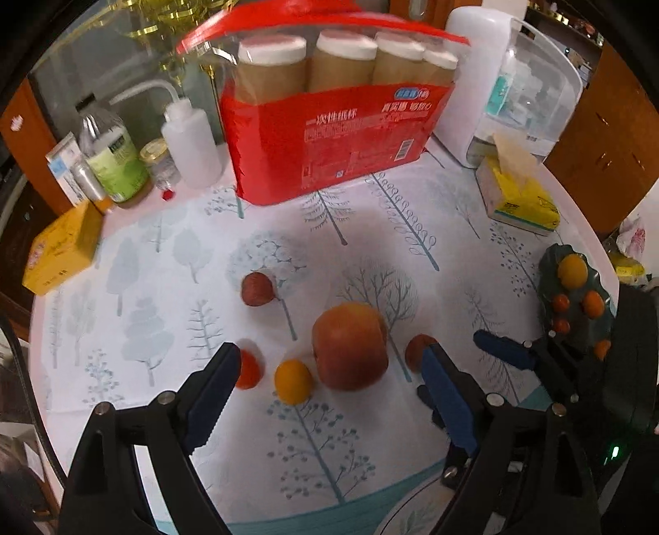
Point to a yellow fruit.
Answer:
(293, 380)

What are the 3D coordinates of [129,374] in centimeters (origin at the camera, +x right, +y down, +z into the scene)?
(-21.3, 10.2, 19.5)

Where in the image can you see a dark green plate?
(584, 333)

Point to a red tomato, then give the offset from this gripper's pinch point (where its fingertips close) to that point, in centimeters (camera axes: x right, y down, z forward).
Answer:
(249, 370), offset (-6.3, 4.0, 5.9)

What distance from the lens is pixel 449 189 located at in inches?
12.91

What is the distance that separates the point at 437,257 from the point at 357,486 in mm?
253

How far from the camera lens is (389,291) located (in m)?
0.251

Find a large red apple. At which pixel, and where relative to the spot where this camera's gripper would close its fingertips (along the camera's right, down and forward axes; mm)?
[350,345], offset (15, 10, 34)

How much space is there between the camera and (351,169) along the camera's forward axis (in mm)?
296

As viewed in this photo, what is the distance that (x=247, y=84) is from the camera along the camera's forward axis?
0.479ft

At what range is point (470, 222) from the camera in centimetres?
30.1

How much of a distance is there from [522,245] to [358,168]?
263 millimetres

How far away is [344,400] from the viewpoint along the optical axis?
0.666ft

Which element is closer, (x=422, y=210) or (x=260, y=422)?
(x=260, y=422)

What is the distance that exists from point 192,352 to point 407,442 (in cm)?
21.8

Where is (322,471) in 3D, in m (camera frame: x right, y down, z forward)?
(-0.005, 0.165, 0.173)

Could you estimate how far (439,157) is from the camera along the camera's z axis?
0.363 m

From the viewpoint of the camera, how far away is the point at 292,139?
20.7cm

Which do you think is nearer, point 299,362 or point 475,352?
point 299,362

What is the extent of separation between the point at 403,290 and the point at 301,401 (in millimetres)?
147

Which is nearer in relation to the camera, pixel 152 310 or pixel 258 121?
pixel 258 121
